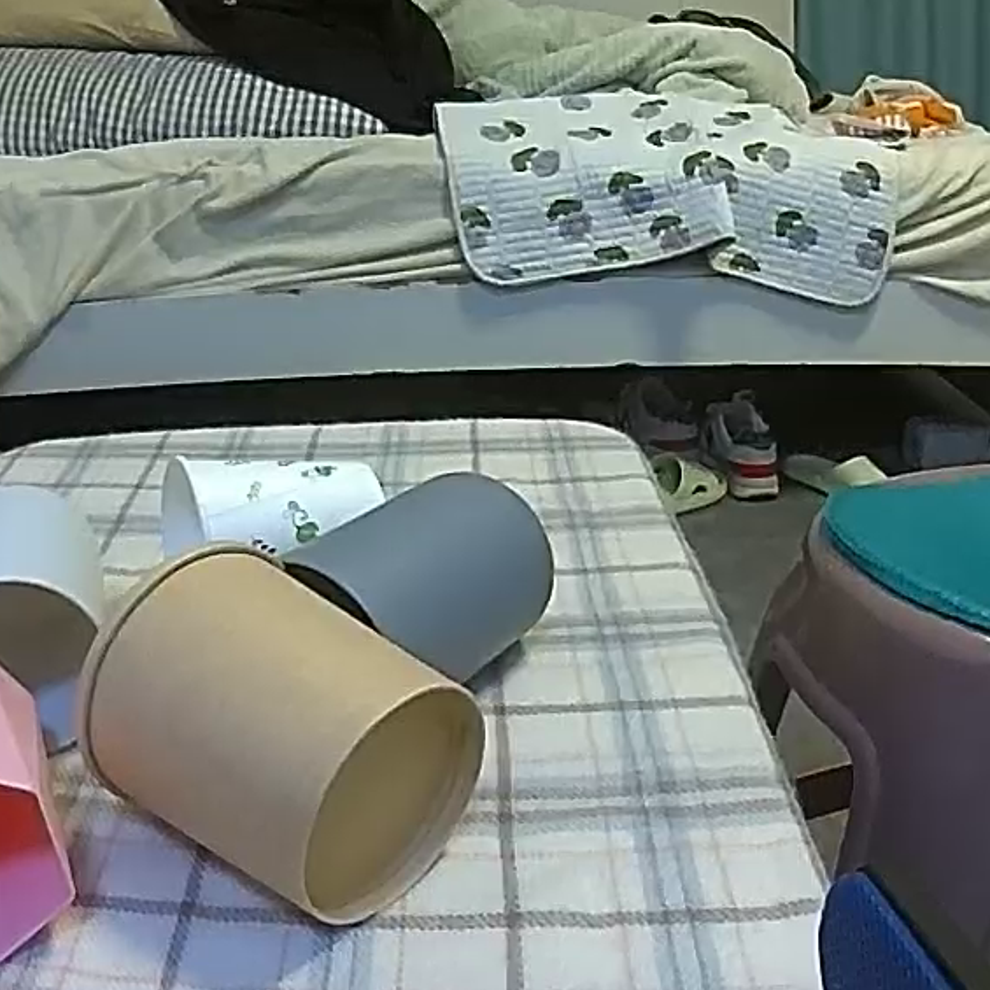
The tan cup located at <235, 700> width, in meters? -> Roughly 0.075 meters.
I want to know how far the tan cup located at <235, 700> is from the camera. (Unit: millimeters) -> Roughly 279 millimeters.
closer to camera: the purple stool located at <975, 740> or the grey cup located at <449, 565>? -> The grey cup.
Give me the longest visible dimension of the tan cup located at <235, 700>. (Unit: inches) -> Roughly 4.5 inches.
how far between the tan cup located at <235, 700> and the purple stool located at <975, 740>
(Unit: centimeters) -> Roughly 40.5 centimeters.
